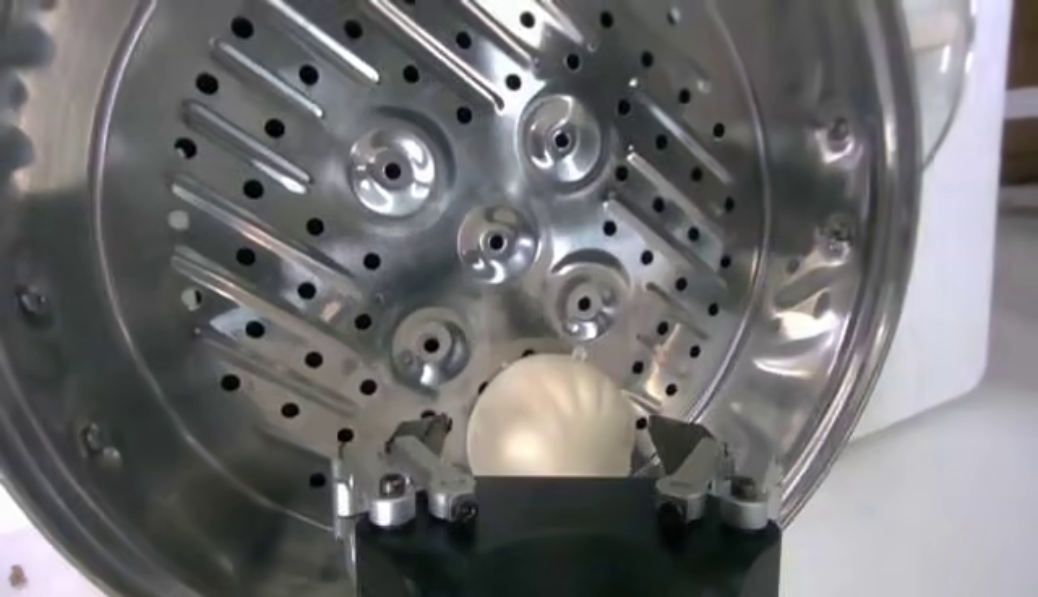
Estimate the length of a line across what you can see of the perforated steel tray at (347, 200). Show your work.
Actual size ≈ 29.5 cm
Edges: (10, 297), (900, 297)
Size in the image = 900 - 10 = 890 px
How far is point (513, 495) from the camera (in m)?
0.15
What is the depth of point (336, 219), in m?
0.20
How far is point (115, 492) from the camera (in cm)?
15.4
